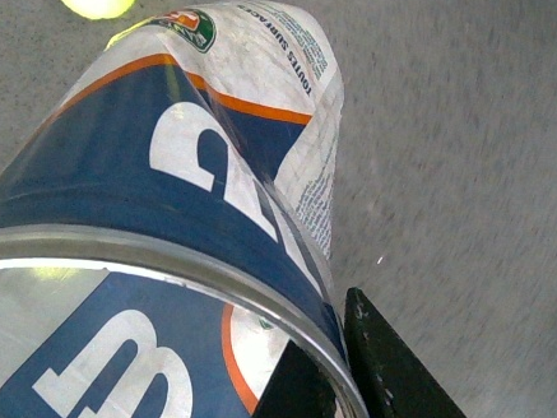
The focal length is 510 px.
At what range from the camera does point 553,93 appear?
0.371m

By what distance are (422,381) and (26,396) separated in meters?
0.081

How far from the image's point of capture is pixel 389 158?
1.299ft

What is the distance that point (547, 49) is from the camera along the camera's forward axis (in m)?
0.370

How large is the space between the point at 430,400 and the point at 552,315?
36.7cm

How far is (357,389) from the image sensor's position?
0.078m

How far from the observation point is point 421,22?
386 mm

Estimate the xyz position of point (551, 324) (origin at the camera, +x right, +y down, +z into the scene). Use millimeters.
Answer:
(207, 87, 382)

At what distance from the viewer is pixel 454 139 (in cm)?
38.6

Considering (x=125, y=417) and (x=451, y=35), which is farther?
(x=451, y=35)

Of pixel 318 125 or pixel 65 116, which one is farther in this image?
pixel 318 125

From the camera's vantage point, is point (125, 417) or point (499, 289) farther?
point (499, 289)

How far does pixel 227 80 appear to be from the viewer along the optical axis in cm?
12.8

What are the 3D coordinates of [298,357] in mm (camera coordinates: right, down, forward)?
(3, 22, 76)

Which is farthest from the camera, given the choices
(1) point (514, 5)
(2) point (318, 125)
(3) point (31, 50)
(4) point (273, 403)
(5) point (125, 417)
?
(3) point (31, 50)

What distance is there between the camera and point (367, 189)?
0.400m

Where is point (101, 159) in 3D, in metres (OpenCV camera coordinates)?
(-0.026, -0.007, 0.076)

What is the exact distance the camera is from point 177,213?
7.1cm

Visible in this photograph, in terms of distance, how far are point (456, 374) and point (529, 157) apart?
0.176 metres

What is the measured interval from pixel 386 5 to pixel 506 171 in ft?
0.514

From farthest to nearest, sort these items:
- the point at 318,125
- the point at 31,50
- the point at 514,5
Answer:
the point at 31,50, the point at 514,5, the point at 318,125

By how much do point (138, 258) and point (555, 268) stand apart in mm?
389

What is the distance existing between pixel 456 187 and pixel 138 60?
33.0cm
